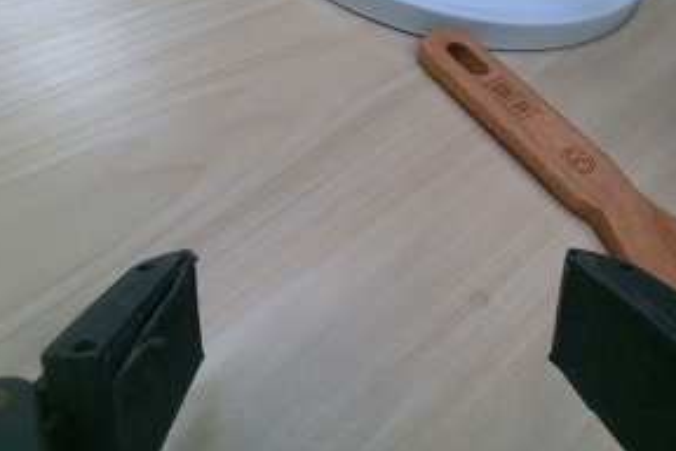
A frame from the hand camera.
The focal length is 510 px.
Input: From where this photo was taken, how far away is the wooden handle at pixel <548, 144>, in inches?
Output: Roughly 6.9in
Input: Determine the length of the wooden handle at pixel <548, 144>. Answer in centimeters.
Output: Roughly 9.8cm
